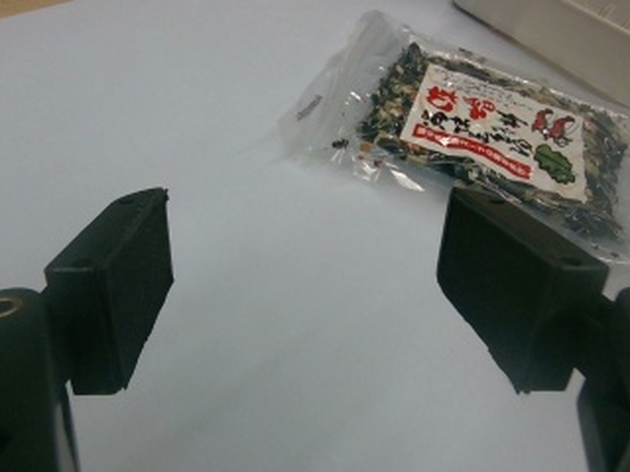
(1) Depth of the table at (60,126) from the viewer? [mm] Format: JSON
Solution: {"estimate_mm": 257}
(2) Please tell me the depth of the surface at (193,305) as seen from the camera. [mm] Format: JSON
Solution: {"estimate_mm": 206}
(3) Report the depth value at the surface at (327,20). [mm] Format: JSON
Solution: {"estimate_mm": 382}
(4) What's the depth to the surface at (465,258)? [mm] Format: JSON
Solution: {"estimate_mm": 100}
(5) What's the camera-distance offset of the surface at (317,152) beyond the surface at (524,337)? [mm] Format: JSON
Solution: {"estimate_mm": 192}
